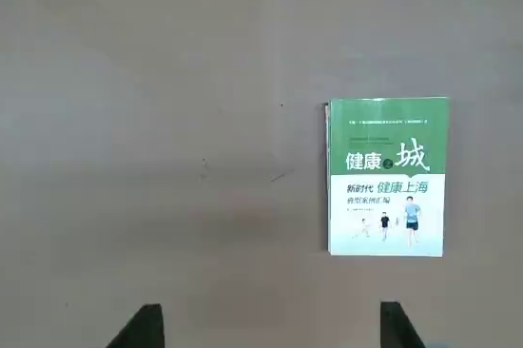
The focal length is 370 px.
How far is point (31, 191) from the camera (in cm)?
62.1
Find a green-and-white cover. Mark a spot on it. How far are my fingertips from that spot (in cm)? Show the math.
Where the fingertips would meet: pixel (274, 304), depth ≈ 15.6 cm
Green-and-white cover: pixel (387, 145), depth ≈ 54.8 cm
Forward = object depth − fingertip depth = 54.8 − 15.6 = 39.2 cm
Right of the fingertips ≈ 14.6 cm
Down from the fingertips ≈ -10.0 cm
Total distance = √(forward² + right² + down²) = √(39.2² + 14.6² + (-10.0)²) = 43.0 cm
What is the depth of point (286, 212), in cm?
61.0
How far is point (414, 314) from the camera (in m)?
0.624
